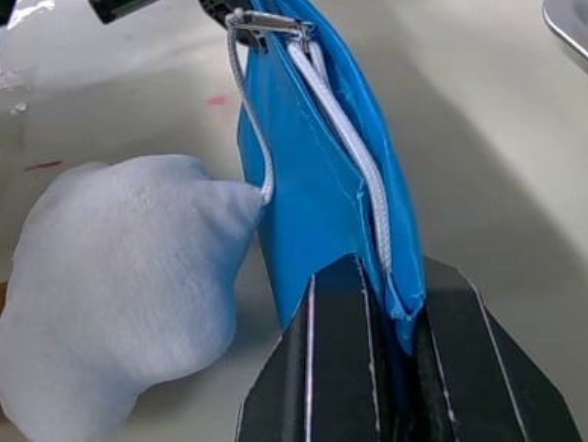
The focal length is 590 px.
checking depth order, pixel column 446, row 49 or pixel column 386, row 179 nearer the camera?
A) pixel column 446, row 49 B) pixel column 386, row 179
B) pixel column 386, row 179
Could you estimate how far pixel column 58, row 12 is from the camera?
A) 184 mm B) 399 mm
B) 399 mm
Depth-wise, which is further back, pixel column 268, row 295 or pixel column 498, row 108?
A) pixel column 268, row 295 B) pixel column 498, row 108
B) pixel column 498, row 108
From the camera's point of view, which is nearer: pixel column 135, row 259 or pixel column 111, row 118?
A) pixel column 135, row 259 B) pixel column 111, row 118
A) pixel column 135, row 259
